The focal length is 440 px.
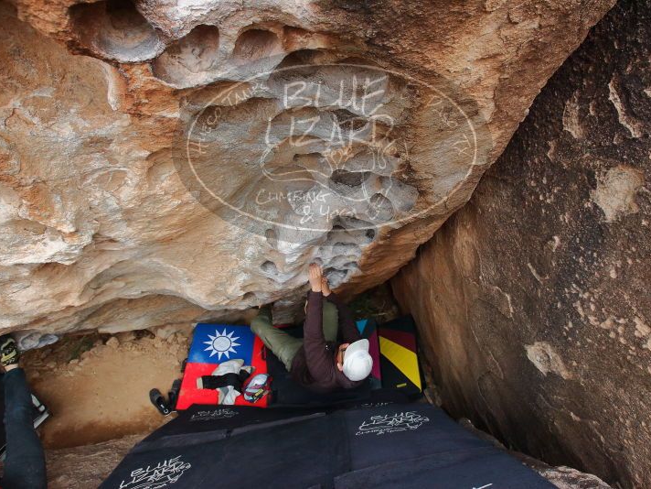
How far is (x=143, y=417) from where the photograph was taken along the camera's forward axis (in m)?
3.01

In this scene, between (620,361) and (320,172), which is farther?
(320,172)

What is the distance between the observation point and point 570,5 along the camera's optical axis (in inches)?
41.6

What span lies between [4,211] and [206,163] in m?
0.66

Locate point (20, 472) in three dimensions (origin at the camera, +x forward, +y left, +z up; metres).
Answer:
(1.99, 1.36, -1.02)

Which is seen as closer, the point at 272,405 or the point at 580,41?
the point at 580,41

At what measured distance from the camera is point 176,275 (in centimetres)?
228

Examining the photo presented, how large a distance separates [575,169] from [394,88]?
655 mm

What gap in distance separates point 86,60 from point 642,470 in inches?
83.5

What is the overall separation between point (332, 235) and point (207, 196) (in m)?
0.73

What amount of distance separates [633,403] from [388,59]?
136 centimetres

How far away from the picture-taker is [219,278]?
2.34 meters

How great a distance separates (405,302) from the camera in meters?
3.36

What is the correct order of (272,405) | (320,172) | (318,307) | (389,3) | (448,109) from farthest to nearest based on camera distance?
1. (272,405)
2. (318,307)
3. (320,172)
4. (448,109)
5. (389,3)

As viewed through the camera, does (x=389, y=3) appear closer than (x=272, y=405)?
Yes

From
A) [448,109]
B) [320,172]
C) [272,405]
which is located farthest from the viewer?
[272,405]

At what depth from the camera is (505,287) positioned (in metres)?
1.92

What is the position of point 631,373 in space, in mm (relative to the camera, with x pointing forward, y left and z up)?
(1430, -1003, -421)

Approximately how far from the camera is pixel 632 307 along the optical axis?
4.51ft

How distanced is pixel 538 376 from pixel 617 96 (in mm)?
1176

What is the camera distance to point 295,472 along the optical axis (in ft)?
5.39

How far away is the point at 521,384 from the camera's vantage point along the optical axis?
2023mm

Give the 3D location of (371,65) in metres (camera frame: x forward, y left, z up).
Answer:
(1.21, -0.13, 0.49)
